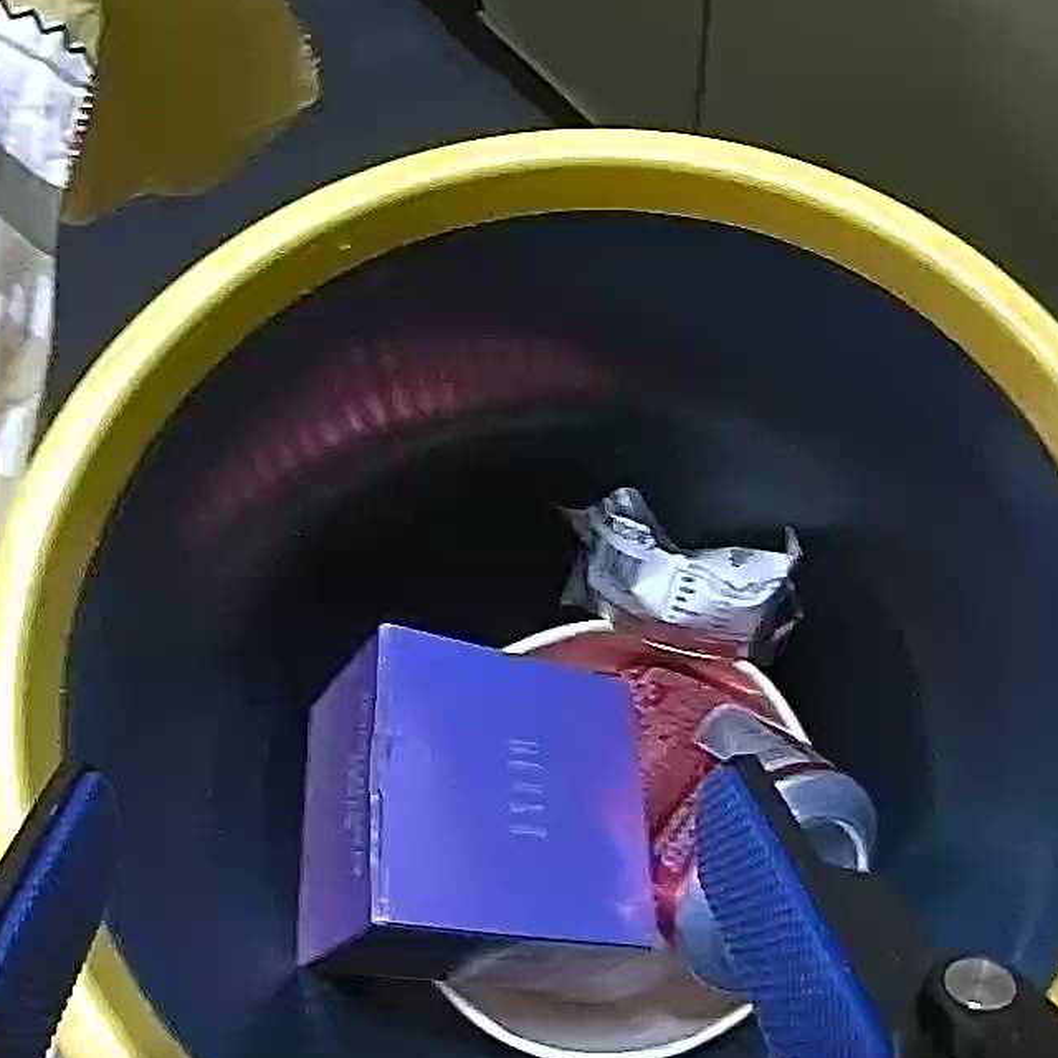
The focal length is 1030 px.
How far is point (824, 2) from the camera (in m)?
0.581
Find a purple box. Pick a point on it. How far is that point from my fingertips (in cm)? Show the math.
Where the fingertips would meet: at (402, 806), depth ≈ 12.9 cm
Purple box: at (471, 786), depth ≈ 23.2 cm
Ahead = object depth − fingertip depth = 23.2 − 12.9 = 10.3 cm
Right of the fingertips ≈ 1.7 cm
Down from the fingertips ≈ 2.4 cm
Straight-line distance = √(ahead² + right² + down²) = √(10.3² + 1.7² + 2.4²) = 10.7 cm
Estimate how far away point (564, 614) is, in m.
0.303
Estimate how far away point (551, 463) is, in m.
0.265
